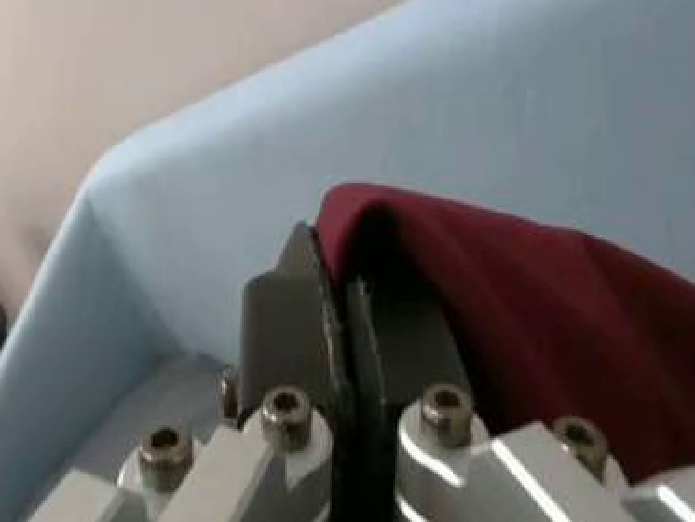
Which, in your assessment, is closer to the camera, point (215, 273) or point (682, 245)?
point (682, 245)

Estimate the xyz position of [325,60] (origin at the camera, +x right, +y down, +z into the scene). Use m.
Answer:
(-0.029, -0.176, 0.709)

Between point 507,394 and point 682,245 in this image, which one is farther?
point 682,245

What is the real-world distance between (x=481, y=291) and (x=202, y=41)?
3.230ft

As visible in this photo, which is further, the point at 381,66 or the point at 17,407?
the point at 17,407

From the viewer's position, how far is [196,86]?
1095mm

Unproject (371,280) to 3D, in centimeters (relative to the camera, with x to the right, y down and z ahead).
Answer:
(0.4, 0.3, 12.5)

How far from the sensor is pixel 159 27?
3.494 ft

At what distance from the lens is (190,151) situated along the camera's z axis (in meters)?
0.94

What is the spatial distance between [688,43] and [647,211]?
0.11 meters

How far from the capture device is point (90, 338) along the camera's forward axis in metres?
1.23

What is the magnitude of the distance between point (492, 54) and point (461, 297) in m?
0.49

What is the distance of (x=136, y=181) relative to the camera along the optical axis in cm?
108.7

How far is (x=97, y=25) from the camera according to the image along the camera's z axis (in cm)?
116.8

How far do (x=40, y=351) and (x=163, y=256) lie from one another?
299 millimetres

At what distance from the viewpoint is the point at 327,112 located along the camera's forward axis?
730mm

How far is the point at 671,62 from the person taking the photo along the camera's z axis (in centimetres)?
48.5

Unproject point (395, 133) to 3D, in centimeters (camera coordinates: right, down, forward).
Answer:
(5.1, -10.6, 67.9)

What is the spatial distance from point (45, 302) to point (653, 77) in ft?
3.61

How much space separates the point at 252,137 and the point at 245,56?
0.20 meters

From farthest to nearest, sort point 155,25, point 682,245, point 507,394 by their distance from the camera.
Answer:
1. point 155,25
2. point 682,245
3. point 507,394

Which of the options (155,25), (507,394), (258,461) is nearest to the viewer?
(258,461)

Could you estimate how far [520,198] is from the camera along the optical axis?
0.61m
